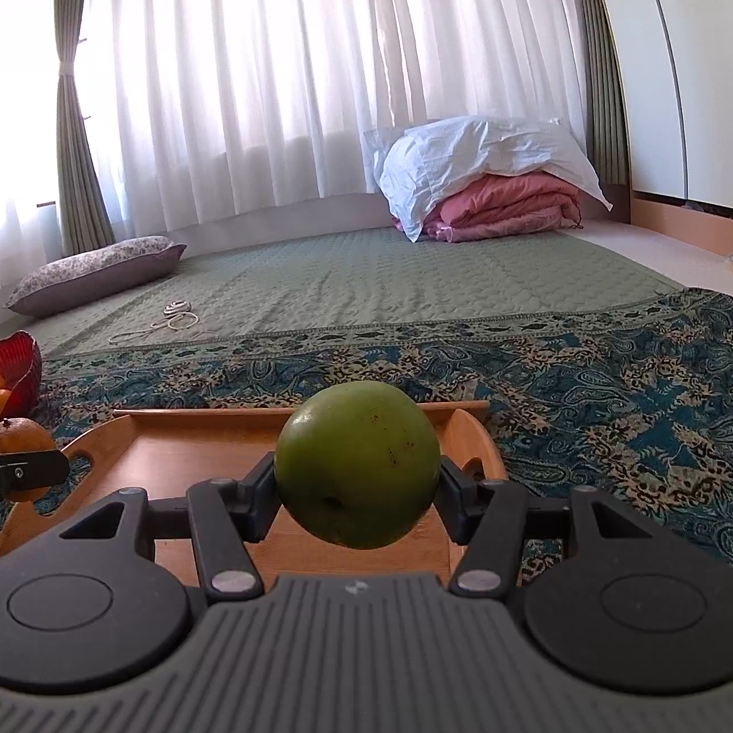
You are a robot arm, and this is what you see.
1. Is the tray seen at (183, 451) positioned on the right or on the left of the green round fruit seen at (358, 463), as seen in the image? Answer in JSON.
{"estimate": "left"}
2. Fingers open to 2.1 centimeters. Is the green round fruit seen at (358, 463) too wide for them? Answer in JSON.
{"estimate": true}
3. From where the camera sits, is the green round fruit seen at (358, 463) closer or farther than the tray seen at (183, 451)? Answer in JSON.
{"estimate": "closer"}
